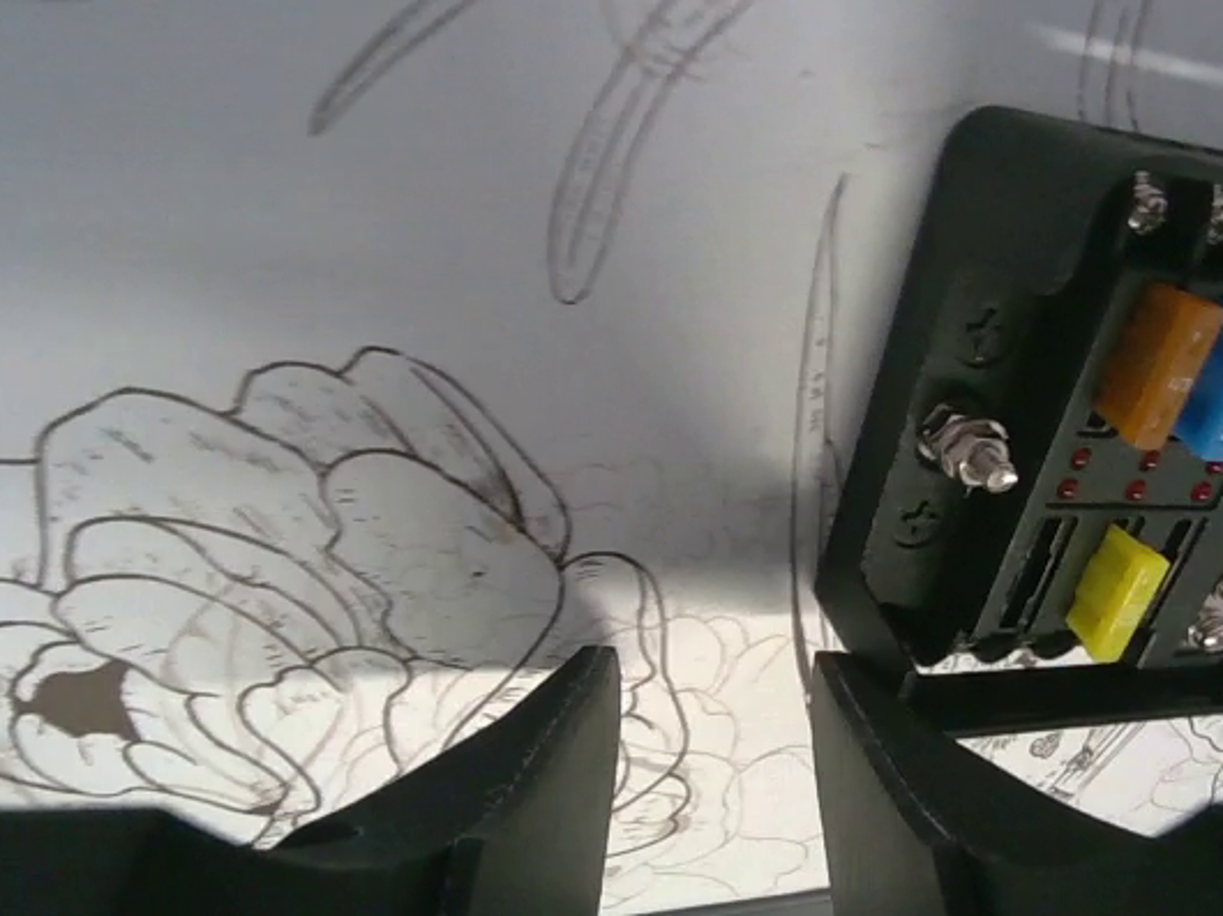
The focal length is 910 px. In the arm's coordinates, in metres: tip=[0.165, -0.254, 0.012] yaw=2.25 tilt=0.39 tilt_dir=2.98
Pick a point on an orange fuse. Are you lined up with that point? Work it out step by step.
Orange fuse: pixel (1171, 333)
Where the gripper would land: (672, 634)
Error right in the image ~ 0.055 m
Error up in the image ~ 0.061 m
Image right, in the arm's axes = (cos(yaw), sin(yaw)) = (cos(2.25), sin(2.25)) = (-0.628, 0.778)
Image up, in the arm's axes = (-sin(yaw), cos(yaw)) = (-0.778, -0.628)
Move = error right * image right + error up * image up = 0.055 * (-0.628, 0.778) + 0.061 * (-0.778, -0.628) = (-0.082, 0.004) m
New position = tip + move = (0.165, -0.254) + (-0.082, 0.004) = (0.083, -0.250) m
Distance to move = sqrt((-0.082)**2 + 0.004**2) = 0.082 m
Lined up (within 0.02 m)? 0.082 >= 0.02, so no
